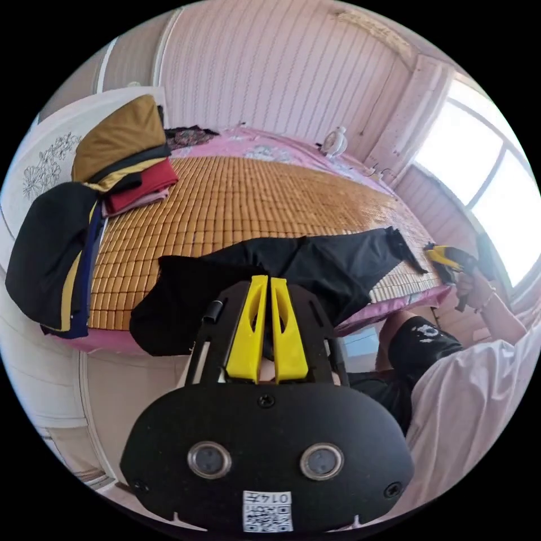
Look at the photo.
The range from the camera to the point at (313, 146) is 143.7 centimetres.
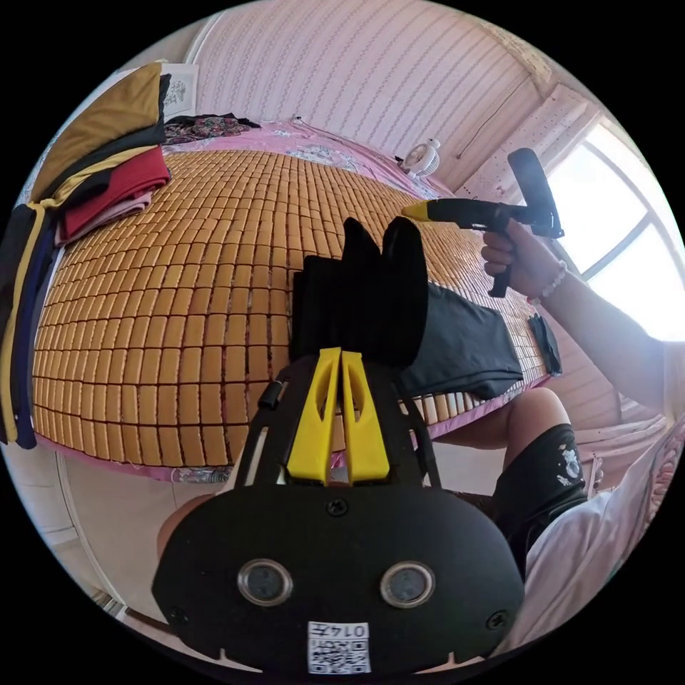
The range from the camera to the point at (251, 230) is 31.7 centimetres.
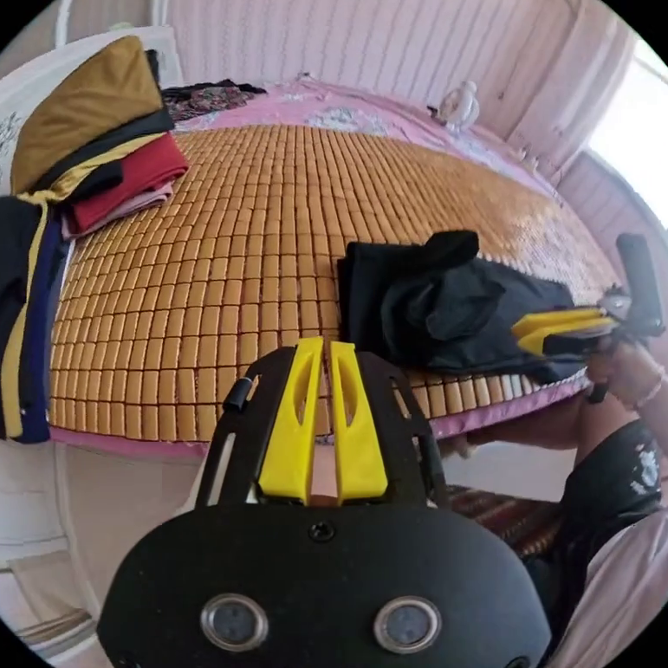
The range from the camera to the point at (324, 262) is 39.4 centimetres.
